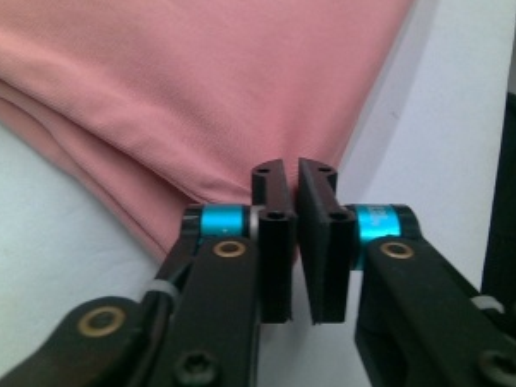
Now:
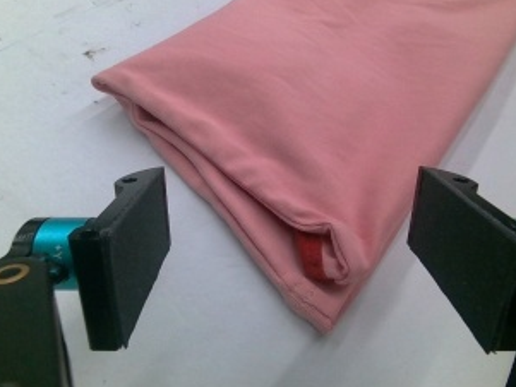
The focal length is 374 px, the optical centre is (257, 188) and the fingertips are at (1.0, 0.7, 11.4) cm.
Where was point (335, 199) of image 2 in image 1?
[251, 154]
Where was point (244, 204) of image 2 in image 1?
[124, 174]
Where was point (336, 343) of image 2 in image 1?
[270, 340]
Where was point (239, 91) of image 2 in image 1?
[100, 16]
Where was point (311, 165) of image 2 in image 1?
[215, 109]
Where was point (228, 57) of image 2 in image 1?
out of view
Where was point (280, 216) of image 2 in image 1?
[178, 188]
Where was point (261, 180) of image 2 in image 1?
[147, 137]
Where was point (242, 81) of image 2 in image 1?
[103, 1]
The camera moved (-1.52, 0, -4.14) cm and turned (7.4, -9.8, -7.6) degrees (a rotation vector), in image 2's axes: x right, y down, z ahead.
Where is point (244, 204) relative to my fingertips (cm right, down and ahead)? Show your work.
Match in image 1: (124, 174)
Lens distortion: small
Corrected for the turn = (124, 174) rotated by (-7.4, 9.8, 7.6) degrees = (192, 209)
Parallax in x = 192 - 244 = -52 px
Pixels from centre = 192 - 257 = -65 px
Depth = (focal length · move right - pixels from centre · move ahead) / parallax = (374 · (-1.52) - (-65) · (-4.14)) / (-52) = (-568.48 - 269.1) / (-52) = -837.58 / (-52) = 16.1 cm
Right of the camera = (x - centre x) · depth / focal length = (244 - 257) · 16.1 / 374 = -0.6 cm
Down from the camera = (y - centre y) · depth / focal length = (204 - 188) · 16.1 / 374 = 0.7 cm
From the fingertips = (right, down, depth) - fingertips = (-0.6, 0.7, 16.1) - (1.0, 0.7, 11.4) = (-1.6, 0.0, 4.7) cm
Between the fingers? no
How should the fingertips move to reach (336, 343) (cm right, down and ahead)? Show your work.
Match in image 1: (270, 340)
Lens distortion: small
Corrected for the turn = (270, 340) rotated by (-7.4, 9.8, 7.6) degrees = (312, 408)
Parallax in y = 408 - 343 = 65 px
Pixels from centre = 408 - 188 = 220 px
Depth = (focal length · move down - pixels from centre · move ahead) / parallax = (374 · 0 - 220 · (-4.14)) / 65 = (0 - (-910.8)) / 65 = 910.8 / 65 = 14.0 cm
Right of the camera = (x - centre x) · depth / focal length = (336 - 257) · 14.0 / 374 = 3.0 cm
Down from the camera = (y - centre y) · depth / focal length = (343 - 188) · 14.0 / 374 = 5.8 cm
From the fingertips = (right, down, depth) - fingertips = (3.0, 5.8, 14.0) - (1.0, 0.7, 11.4) = (2.0, 5.1, 2.6) cm
Between the fingers? no
